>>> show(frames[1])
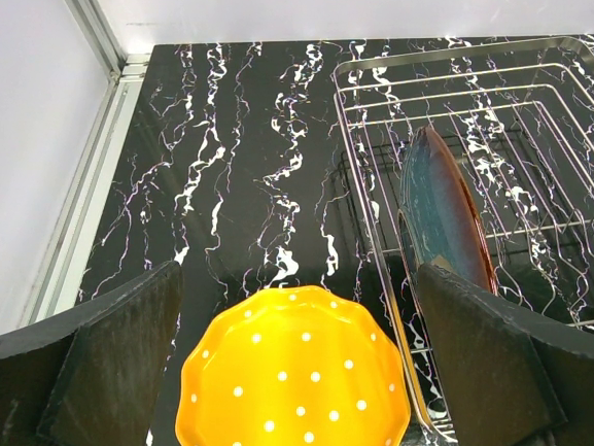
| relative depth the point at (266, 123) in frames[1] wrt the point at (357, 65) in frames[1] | 11.1 centimetres. |
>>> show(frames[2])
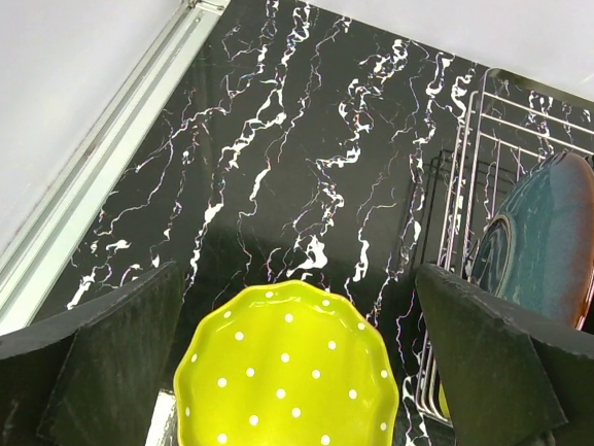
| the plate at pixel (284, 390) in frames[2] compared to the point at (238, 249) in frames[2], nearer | The plate at pixel (284, 390) in frames[2]. |
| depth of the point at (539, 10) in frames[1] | 61.8 centimetres. |
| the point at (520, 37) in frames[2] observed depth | 58.3 centimetres. |
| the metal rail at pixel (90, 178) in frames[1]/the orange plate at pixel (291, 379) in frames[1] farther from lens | The metal rail. |
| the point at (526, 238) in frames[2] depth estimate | 30.1 centimetres. |
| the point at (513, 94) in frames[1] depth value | 58.4 centimetres. |
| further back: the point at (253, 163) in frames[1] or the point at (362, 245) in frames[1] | The point at (253, 163) in frames[1]. |
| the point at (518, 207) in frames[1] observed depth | 48.5 centimetres. |
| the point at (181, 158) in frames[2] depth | 47.8 centimetres. |
